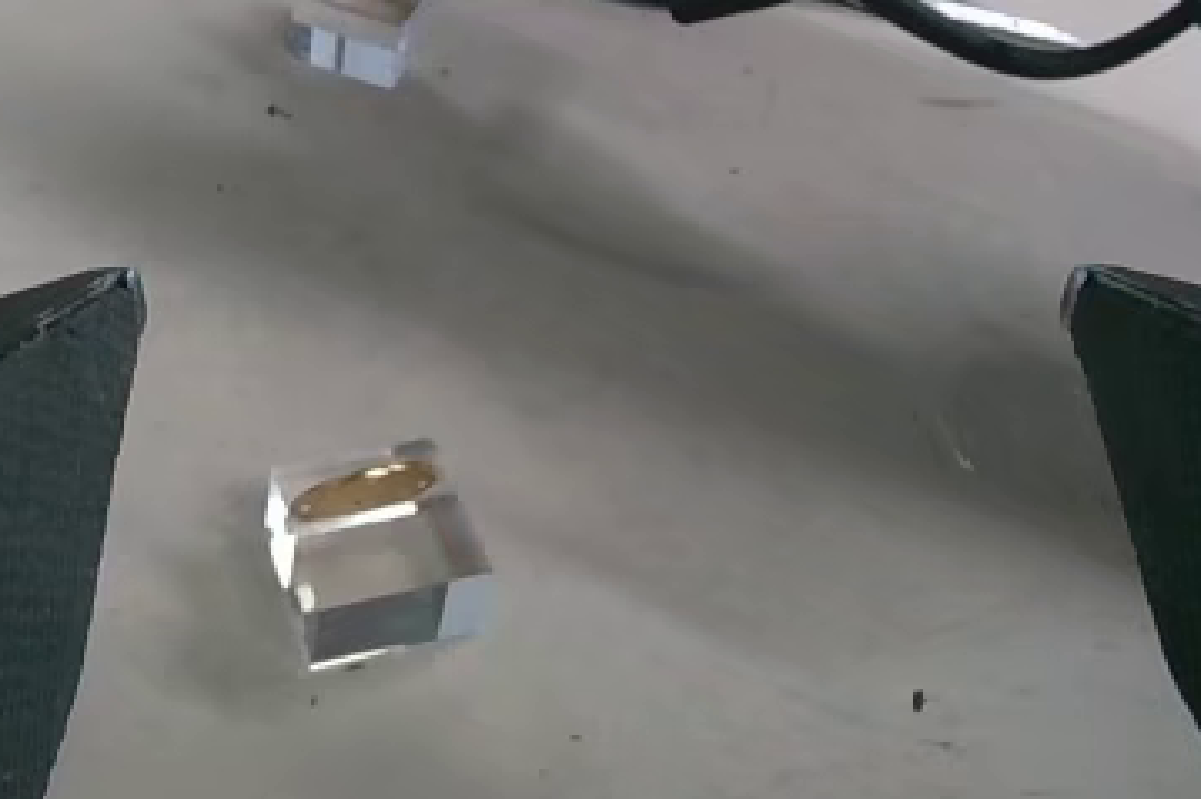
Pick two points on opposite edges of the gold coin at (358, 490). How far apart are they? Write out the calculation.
Physical size ≈ 2.4 cm
Endpoints: (292, 506), (435, 473)
Apparent size = √((435 − 292)² + (506 − 473)²) = 147 px
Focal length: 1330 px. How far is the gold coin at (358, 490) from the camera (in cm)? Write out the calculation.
Depth = focal length × physical size ÷ apparent size = 1330 × 2.4 ÷ 147 = 21.7 cm
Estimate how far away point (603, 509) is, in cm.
23.1
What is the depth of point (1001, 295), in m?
0.296
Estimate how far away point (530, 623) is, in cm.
21.1
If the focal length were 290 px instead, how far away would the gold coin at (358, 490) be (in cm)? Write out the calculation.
Depth = focal length × physical size ÷ apparent size = 290 × 2.4 ÷ 147 = 4.7 cm
